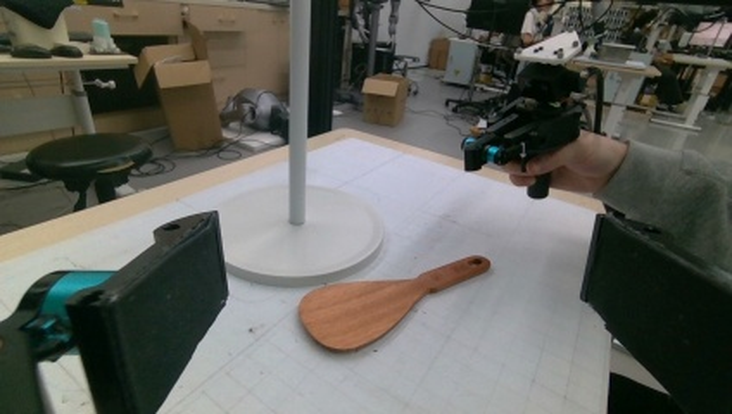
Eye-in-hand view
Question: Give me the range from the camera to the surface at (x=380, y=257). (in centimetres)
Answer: ~42.1 cm

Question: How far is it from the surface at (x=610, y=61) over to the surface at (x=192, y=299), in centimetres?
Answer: ~370.0 cm

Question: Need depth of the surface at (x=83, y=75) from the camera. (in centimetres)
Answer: ~185.4 cm

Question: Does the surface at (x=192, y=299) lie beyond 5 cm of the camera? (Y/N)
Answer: Y

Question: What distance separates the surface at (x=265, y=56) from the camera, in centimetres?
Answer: ~302.8 cm

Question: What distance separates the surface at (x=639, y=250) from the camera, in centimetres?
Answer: ~7.6 cm

